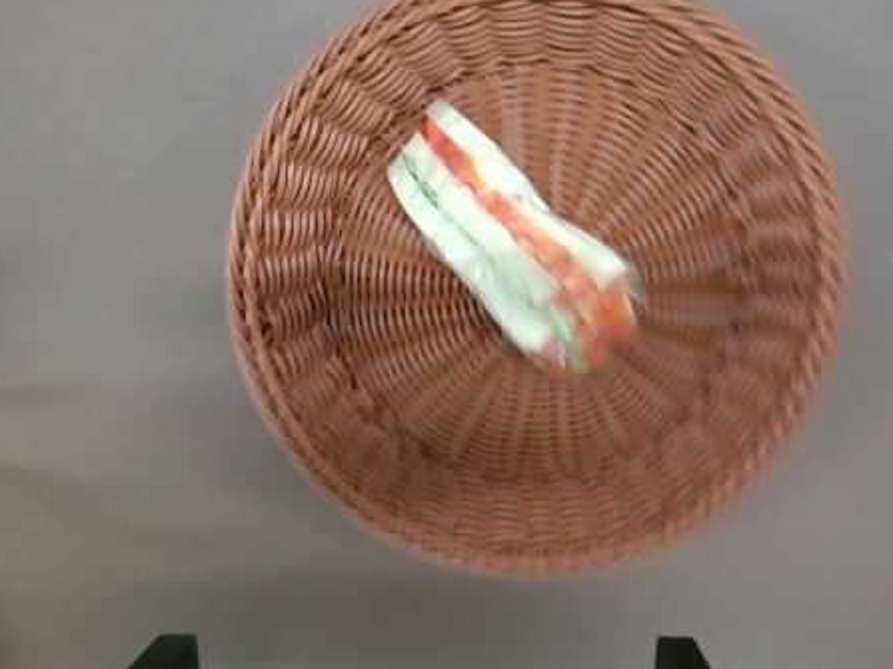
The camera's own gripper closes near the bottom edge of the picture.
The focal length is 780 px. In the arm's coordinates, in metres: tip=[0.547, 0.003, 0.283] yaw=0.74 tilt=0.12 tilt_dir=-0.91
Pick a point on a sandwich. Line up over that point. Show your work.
Sandwich: pixel (514, 260)
Spot straight below the gripper: (469, 355)
Gap right in the picture ≈ 0.022 m
Gap up in the picture ≈ 0.058 m
Picture right, in the arm's axes = (cos(yaw), sin(yaw)) = (cos(0.74), sin(0.74)) = (0.738, 0.674)
Picture up, in the arm's axes = (-sin(yaw), cos(yaw)) = (-0.674, 0.738)
Move = gap right × picture right + gap up × picture up = 0.022 × (0.738, 0.674) + 0.058 × (-0.674, 0.738) = (-0.023, 0.058) m
Goal = tip + move = (0.547, 0.003) + (-0.023, 0.058) = (0.524, 0.061) m
Length of the move = √((-0.023)² + 0.058²) = 0.062 m
Lined up before moving (within 0.02 m)? 0.062 ≥ 0.02, so no
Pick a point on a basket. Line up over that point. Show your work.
Basket: pixel (348, 430)
Spot straight below the gripper: (469, 355)
Gap right in the picture ≈ -0.065 m
Gap up in the picture ≈ -0.036 m
Picture right, in the arm's axes = (cos(yaw), sin(yaw)) = (cos(0.74), sin(0.74)) = (0.738, 0.674)
Picture up, in the arm's axes = (-sin(yaw), cos(yaw)) = (-0.674, 0.738)
Move = gap right × picture right + gap up × picture up = -0.065 × (0.738, 0.674) + (-0.036) × (-0.674, 0.738) = (-0.024, -0.070) m
Goal = tip + move = (0.547, 0.003) + (-0.024, -0.070) = (0.523, -0.067) m
Length of the move = √((-0.024)² + (-0.070)²) = 0.074 m
Lined up before moving (within 0.02 m)? 0.074 ≥ 0.02, so no
